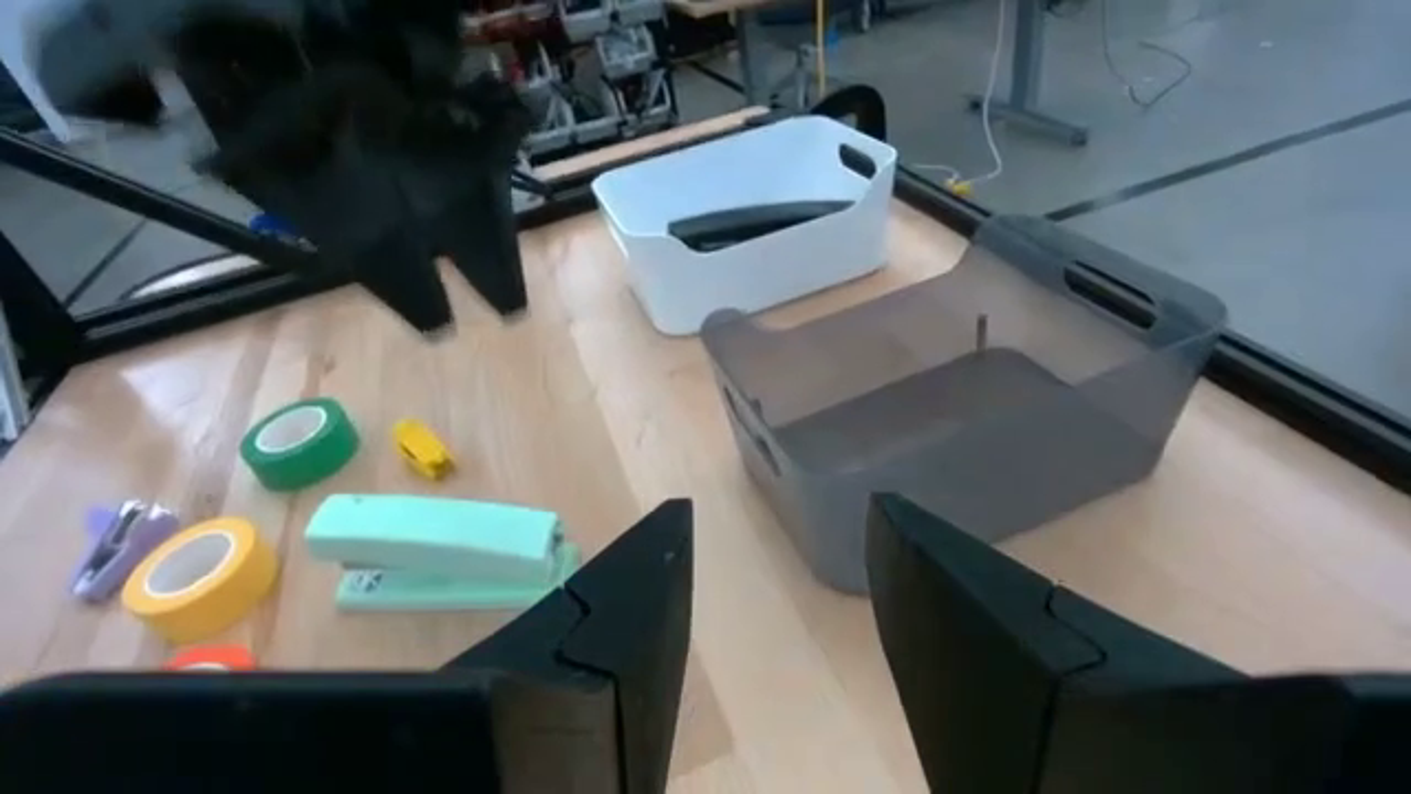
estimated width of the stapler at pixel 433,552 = 0.054 meters.
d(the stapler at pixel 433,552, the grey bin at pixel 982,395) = 0.293 meters.
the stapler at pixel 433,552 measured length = 0.120 meters.
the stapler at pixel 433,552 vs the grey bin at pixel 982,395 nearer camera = The stapler.
